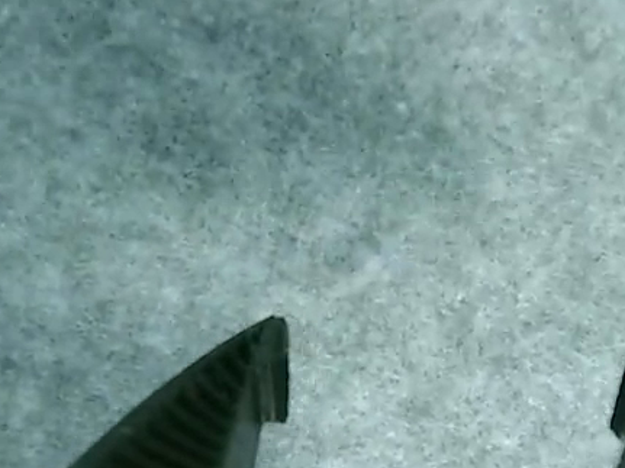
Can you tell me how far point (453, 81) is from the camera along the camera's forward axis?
0.155 meters

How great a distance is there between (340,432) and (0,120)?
0.112 m

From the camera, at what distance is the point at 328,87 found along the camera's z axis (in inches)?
6.09

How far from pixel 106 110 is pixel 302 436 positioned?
3.71 inches

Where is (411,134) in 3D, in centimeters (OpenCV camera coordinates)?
(2.4, -2.4, 15.7)

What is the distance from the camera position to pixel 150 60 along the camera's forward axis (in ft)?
0.502

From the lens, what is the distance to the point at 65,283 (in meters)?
0.162

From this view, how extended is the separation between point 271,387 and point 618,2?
0.398 ft

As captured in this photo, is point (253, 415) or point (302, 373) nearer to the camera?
point (253, 415)

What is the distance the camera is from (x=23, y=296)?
0.532 ft

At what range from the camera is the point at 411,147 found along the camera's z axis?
157 millimetres

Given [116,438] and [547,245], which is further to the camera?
[547,245]

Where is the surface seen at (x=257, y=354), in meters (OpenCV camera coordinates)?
(-0.010, 0.021, 0.115)

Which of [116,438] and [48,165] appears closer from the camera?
[116,438]

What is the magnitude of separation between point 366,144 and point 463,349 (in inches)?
2.31

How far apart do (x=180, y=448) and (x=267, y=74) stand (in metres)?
0.091

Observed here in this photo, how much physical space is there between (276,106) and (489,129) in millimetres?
52

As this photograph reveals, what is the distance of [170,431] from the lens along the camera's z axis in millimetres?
96

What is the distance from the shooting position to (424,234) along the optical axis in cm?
16.1

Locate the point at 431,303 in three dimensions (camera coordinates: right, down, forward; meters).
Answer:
(0.030, 0.018, 0.165)

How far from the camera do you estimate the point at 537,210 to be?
0.530ft
